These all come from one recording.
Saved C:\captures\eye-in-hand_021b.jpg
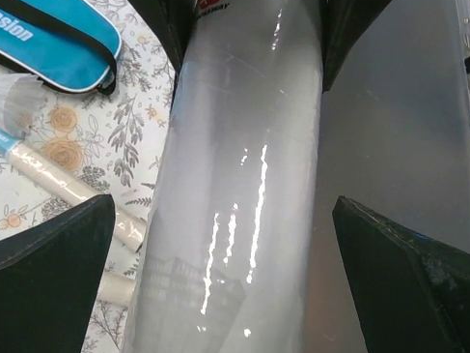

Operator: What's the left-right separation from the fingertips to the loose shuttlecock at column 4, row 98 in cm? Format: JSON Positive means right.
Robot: {"right_cm": -20.4}
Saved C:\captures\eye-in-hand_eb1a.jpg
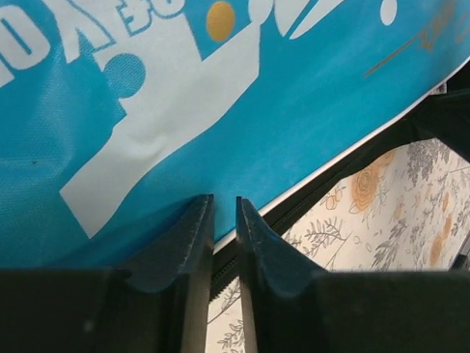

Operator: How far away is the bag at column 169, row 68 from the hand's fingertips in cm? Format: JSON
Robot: {"value_cm": 6.0}
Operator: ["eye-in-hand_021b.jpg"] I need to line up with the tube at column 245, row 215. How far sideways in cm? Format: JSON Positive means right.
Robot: {"right_cm": 0.7}
